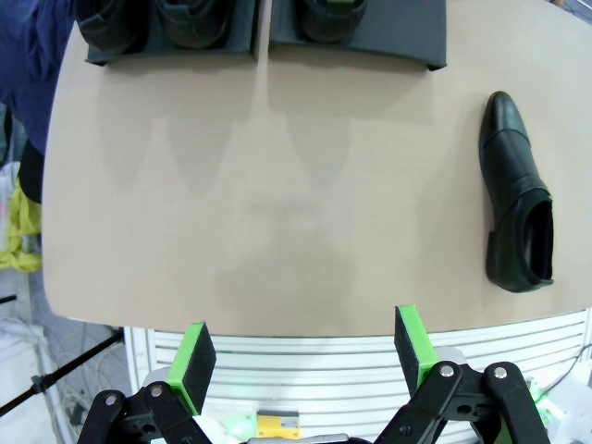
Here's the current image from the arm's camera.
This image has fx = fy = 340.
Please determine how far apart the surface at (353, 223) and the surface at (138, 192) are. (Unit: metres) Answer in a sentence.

The segment joining the surface at (353, 223) and the surface at (138, 192) has a length of 0.274 m.

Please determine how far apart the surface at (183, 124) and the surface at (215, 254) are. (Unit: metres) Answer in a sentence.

The segment joining the surface at (183, 124) and the surface at (215, 254) has a length of 0.169 m.

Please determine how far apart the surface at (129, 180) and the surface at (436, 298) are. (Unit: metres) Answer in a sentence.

The segment joining the surface at (129, 180) and the surface at (436, 298) has a length of 0.428 m.

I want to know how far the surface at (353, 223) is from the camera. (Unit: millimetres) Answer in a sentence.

The surface at (353, 223) lies at roughly 405 mm from the camera.

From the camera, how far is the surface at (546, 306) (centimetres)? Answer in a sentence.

The surface at (546, 306) has a depth from the camera of 42.4 cm.

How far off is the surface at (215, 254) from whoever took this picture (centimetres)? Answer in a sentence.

Looking through the camera, the surface at (215, 254) is about 39.8 cm away.

